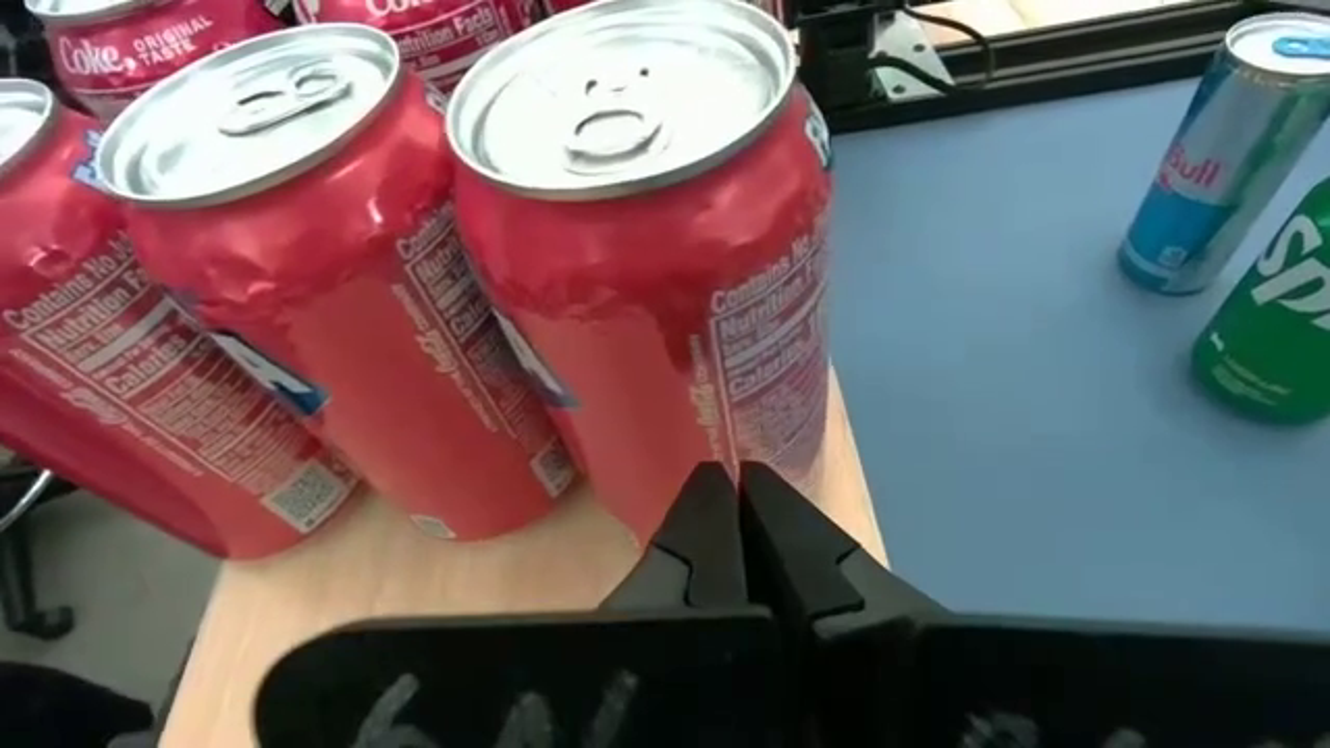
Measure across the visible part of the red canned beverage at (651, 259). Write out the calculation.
True span ≈ 5.4 cm
Opposite edges: (497, 308), (828, 204)
Apparent span = √((828 - 497)² + (308 - 204)²) = 347 px
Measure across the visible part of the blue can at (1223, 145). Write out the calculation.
True span ≈ 5.3 cm
Opposite edges: (1183, 123), (1282, 179)
Apparent span = √((1282 - 1183)² + (179 - 123)²) = 114 px
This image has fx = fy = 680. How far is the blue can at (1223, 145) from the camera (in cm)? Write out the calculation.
Depth = focal length × true span / apparent span = 680 × 5.3 / 114 = 31.6 cm
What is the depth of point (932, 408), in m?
0.37
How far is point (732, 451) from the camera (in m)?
0.14
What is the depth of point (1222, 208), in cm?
34.0
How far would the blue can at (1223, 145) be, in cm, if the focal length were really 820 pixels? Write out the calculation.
Depth = focal length × true span / apparent span = 820 × 5.3 / 114 = 38.1 cm
